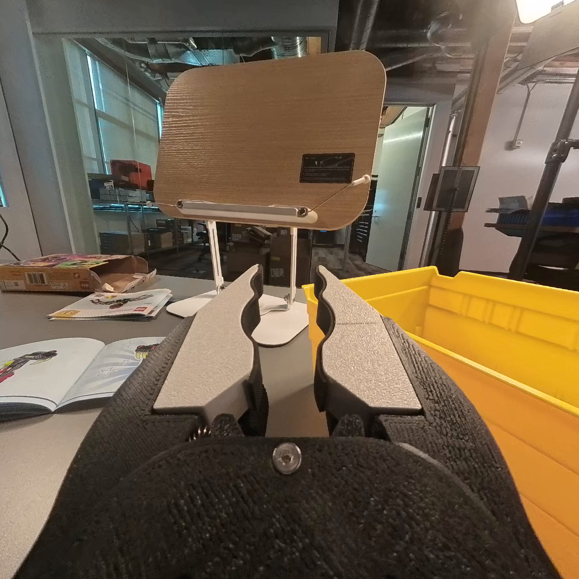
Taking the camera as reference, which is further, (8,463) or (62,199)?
(62,199)

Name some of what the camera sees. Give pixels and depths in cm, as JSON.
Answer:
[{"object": "wooden book stand", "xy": [269, 141], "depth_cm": 34.7}, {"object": "torn cardboard box", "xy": [62, 272], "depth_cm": 42.4}, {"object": "yellow bin", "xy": [469, 329], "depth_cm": 28.8}, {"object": "open instruction booklet", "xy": [47, 372], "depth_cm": 21.8}]

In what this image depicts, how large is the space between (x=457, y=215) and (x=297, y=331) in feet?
8.92

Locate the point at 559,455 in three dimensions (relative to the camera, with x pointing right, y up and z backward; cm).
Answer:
(9.9, -6.1, -8.9)

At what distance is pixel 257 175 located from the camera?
350mm

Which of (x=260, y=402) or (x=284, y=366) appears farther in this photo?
(x=284, y=366)

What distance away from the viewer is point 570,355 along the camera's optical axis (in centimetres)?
22.1

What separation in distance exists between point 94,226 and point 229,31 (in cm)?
266.1

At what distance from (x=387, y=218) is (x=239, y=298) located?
15.354 ft

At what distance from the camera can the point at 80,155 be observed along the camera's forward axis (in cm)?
288.4

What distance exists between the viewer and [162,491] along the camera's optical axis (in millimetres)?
46

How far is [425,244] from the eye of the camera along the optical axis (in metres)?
4.09

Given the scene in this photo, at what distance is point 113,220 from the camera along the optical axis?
3586 millimetres

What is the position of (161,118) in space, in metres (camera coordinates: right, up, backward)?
(-2.582, 3.449, -4.888)

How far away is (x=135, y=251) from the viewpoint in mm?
3548

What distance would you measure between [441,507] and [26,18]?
4140 mm

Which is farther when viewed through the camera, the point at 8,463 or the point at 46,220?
the point at 46,220

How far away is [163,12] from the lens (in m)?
2.24
